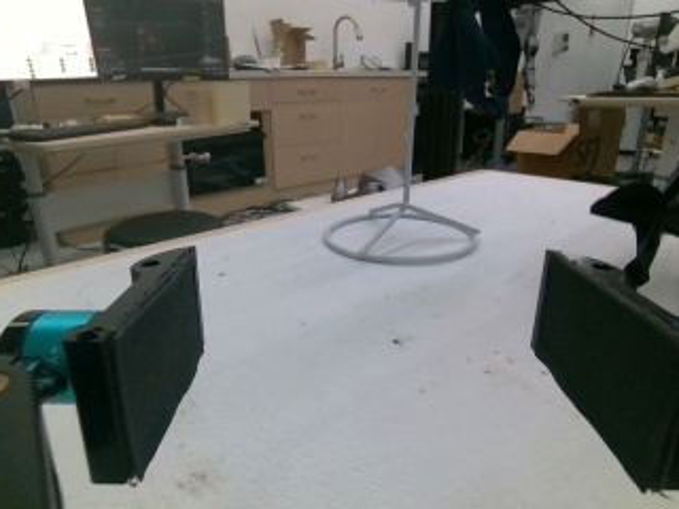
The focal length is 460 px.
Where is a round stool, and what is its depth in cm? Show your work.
Location: (158, 227)
Endpoints: (102, 239), (213, 214)
Size in the image = √((213 − 102)² + (239 − 214)²) = 114 px
True size ≈ 30.4 cm
Distance = focal length × true size ÷ size in the image = 460 × 30.4 ÷ 114 = 122.7 cm
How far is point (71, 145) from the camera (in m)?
1.238
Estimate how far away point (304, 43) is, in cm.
303.3
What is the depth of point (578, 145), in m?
2.177
